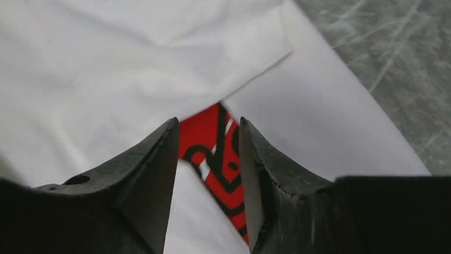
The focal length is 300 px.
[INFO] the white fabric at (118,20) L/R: left
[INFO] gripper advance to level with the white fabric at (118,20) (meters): 0.109
